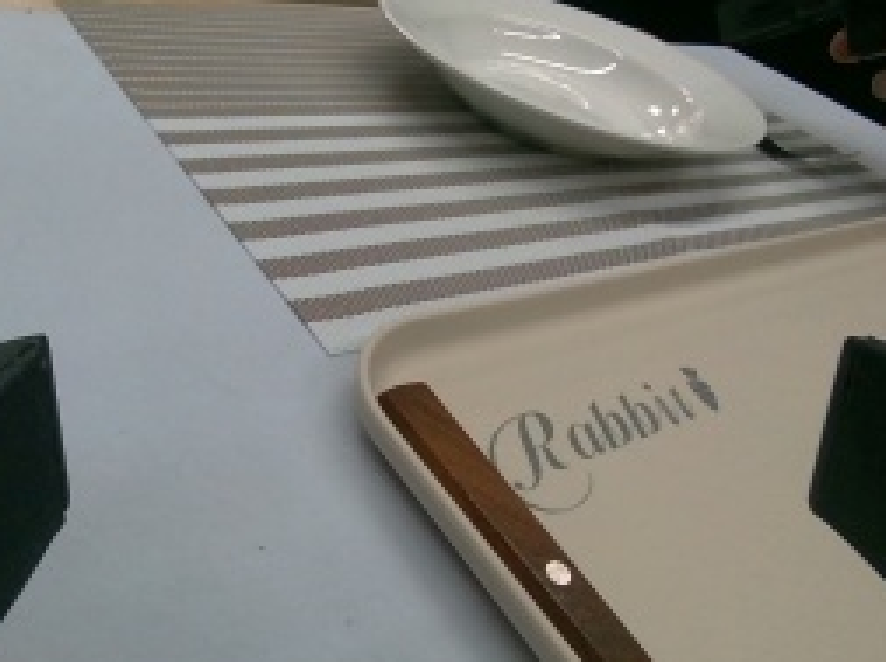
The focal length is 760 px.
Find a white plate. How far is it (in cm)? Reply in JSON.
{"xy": [583, 82], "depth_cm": 46.3}
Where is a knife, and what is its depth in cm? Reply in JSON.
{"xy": [586, 621], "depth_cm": 15.4}
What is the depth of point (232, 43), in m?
0.40
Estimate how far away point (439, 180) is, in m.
0.33
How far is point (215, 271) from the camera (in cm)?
24.2
